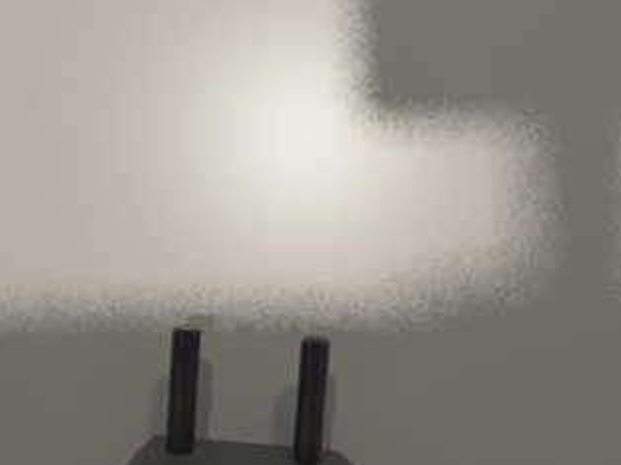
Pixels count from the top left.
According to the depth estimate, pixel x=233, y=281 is 17.8 cm from the camera.
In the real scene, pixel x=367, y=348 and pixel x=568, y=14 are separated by 5.9 cm, point to point.
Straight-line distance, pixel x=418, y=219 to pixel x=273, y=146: 2.5 cm.
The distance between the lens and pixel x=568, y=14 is 16.9 cm.
